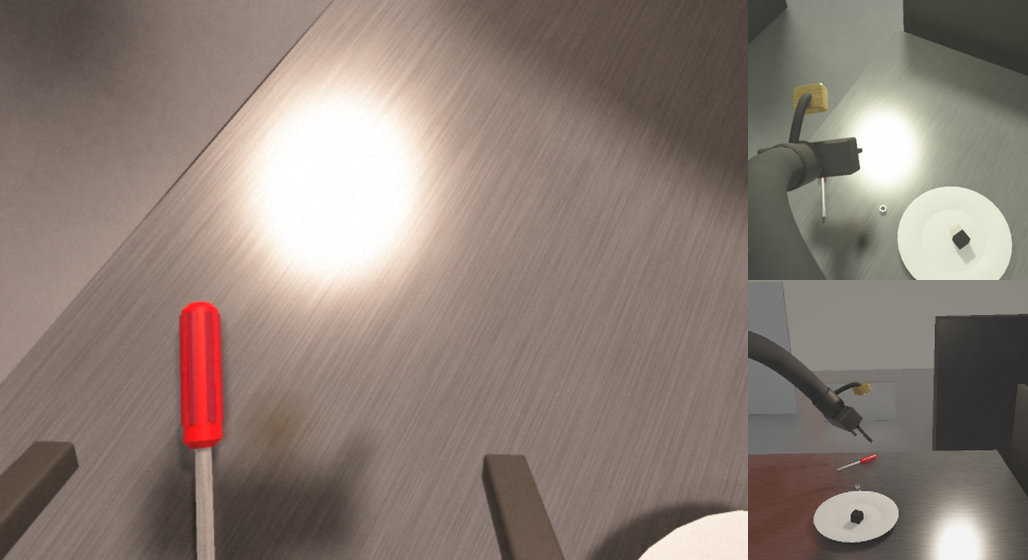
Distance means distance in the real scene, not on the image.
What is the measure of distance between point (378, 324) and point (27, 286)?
80.7 cm

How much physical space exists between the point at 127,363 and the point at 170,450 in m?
0.043

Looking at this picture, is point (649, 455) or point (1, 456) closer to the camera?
point (1, 456)

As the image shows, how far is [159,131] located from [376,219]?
81.9 cm

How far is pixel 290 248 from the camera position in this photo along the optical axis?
0.829 feet

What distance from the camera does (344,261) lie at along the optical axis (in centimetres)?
25.6

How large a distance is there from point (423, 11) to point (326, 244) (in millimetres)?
167

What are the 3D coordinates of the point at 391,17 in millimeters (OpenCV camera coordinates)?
(10, -159, 304)

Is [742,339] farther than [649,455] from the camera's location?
Yes

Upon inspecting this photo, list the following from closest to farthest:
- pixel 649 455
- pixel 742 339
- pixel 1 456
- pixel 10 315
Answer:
1. pixel 1 456
2. pixel 649 455
3. pixel 742 339
4. pixel 10 315

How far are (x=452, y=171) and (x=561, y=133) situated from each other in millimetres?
78

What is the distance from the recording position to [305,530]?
0.718 ft

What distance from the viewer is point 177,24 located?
3.301 ft

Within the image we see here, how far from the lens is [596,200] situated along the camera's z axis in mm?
294

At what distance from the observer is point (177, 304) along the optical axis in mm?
235

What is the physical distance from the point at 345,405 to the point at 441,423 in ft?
0.155

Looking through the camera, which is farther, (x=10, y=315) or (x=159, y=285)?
(x=10, y=315)

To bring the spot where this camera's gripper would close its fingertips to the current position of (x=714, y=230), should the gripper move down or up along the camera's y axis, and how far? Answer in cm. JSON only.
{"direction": "up", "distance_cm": 7.7}

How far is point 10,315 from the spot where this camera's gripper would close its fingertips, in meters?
0.878

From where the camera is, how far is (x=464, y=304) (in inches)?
10.29

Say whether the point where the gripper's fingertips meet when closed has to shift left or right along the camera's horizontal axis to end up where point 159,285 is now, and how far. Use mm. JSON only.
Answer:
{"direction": "left", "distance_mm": 76}

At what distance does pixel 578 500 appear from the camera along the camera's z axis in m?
0.244

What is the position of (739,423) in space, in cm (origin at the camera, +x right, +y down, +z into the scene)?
(19.8, 7.8, 27.1)

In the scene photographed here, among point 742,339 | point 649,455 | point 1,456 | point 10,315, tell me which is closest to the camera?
point 1,456

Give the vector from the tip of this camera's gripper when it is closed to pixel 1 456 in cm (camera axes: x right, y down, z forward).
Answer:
(-12.9, 2.6, 7.7)

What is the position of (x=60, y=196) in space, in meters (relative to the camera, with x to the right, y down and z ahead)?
(-0.545, -0.145, 0.871)

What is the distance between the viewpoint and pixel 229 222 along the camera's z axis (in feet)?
0.823
